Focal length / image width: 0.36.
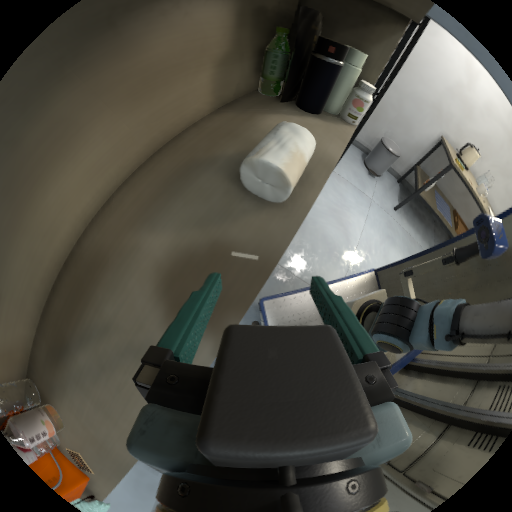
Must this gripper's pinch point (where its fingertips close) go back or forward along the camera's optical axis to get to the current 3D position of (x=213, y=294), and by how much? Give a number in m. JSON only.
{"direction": "back", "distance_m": 0.032}

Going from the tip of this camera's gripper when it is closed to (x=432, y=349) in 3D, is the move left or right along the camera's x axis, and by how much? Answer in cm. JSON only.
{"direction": "right", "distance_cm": 33.6}

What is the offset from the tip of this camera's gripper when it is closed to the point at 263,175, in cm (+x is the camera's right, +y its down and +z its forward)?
(0.0, -13.0, 6.3)

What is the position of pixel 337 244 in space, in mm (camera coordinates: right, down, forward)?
(564, -80, 1208)

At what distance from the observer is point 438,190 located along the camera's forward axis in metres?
1.187

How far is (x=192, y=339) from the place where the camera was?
89 mm

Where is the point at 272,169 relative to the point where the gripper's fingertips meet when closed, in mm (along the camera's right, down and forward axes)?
(11, -130, 45)

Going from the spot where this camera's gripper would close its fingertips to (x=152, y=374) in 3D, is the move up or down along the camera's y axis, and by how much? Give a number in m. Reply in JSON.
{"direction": "down", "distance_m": 0.022}

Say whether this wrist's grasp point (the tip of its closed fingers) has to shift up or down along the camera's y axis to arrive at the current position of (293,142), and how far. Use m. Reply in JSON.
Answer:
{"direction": "up", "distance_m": 0.182}

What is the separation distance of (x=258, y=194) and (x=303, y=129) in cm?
12.9

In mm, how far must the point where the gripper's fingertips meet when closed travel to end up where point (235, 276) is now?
83

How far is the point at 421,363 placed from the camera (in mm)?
289

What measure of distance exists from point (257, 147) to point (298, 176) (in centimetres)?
6.9

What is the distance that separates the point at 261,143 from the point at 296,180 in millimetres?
71

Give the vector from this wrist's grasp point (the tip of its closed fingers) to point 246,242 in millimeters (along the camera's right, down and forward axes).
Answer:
(-22, -43, 89)

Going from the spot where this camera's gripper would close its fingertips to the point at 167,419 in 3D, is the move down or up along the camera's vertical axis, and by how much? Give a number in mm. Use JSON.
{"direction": "down", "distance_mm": 20}

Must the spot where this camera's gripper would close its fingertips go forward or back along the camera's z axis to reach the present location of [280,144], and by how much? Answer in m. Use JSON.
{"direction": "forward", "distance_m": 0.054}

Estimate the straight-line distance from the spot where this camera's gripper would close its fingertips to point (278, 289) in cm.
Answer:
93.0

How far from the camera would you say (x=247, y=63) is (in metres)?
0.279

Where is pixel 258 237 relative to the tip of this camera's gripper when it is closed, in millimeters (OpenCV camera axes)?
(-6, -50, 94)
